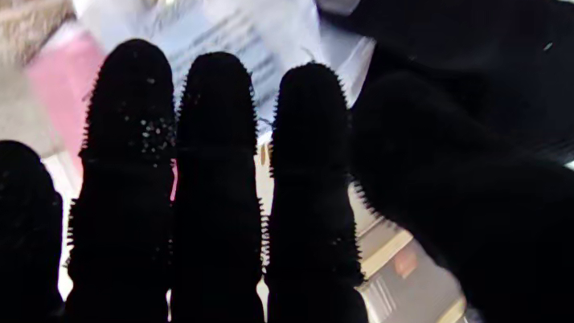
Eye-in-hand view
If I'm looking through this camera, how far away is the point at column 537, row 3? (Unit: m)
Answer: 0.15 m.
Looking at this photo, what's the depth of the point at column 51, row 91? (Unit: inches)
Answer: 7 in.
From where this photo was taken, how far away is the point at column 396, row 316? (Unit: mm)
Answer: 837 mm.
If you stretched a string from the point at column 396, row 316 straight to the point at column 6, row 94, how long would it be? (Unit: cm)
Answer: 78 cm.
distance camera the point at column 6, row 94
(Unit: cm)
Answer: 22 cm.
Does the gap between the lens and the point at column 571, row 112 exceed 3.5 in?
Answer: Yes.
